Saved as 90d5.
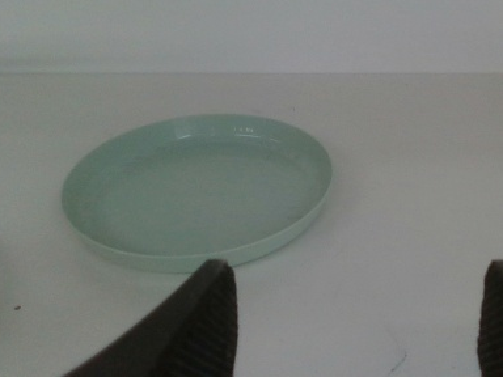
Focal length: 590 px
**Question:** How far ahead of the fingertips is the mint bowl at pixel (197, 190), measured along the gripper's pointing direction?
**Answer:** roughly 0.304 m

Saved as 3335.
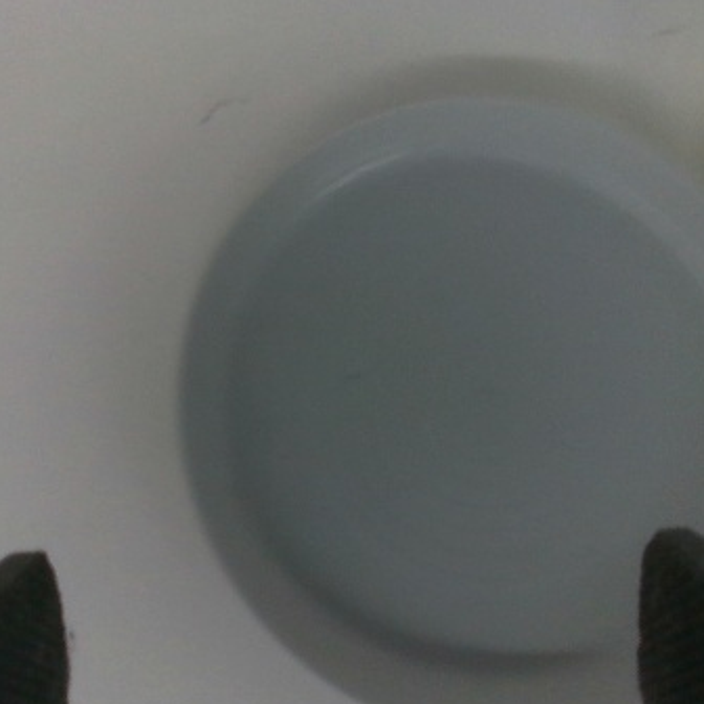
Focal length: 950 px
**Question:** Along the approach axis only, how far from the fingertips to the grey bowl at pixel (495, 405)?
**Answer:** roughly 0.169 m

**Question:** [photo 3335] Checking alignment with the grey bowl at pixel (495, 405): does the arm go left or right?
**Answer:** right

